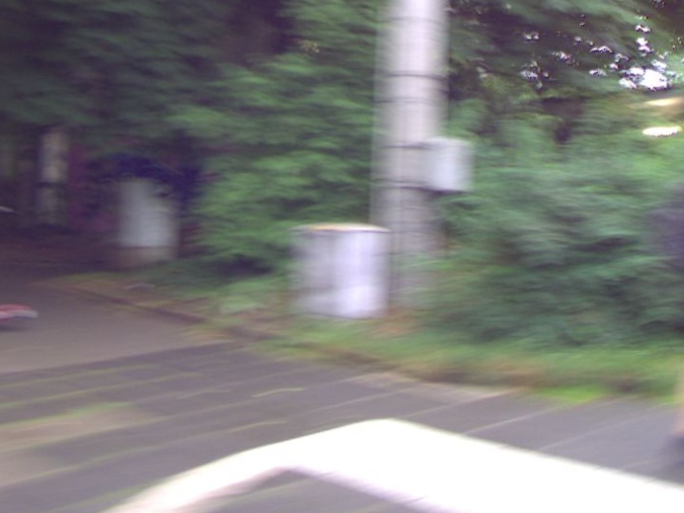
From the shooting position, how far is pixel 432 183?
396 inches

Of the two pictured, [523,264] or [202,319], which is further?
[202,319]

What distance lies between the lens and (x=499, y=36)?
13059mm

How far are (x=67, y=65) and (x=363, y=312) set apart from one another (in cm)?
816

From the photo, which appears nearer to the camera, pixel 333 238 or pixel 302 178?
pixel 333 238

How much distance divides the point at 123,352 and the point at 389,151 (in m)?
3.55

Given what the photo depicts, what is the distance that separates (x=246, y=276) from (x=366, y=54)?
2.97m

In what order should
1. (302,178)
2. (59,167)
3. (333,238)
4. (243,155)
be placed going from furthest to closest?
(59,167) → (243,155) → (302,178) → (333,238)

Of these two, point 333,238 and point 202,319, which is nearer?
point 333,238

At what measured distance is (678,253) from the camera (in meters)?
5.58

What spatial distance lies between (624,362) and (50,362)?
4.50 metres

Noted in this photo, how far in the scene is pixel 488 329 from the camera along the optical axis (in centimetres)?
804

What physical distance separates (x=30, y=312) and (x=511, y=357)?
555 cm

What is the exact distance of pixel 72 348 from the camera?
8799mm

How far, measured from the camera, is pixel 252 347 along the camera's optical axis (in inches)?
352

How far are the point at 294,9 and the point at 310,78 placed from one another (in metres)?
1.42

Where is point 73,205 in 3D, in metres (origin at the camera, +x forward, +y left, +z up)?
(23.29, 6.33, 1.16)

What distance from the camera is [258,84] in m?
11.6

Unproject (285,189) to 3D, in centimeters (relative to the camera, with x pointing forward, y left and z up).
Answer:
(1176, 66, 76)

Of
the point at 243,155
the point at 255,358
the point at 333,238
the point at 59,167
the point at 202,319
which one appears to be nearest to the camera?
the point at 255,358

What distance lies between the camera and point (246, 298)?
10679 mm

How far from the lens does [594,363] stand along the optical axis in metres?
7.55

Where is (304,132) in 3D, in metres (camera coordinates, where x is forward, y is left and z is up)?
(11.76, 0.45, 1.42)
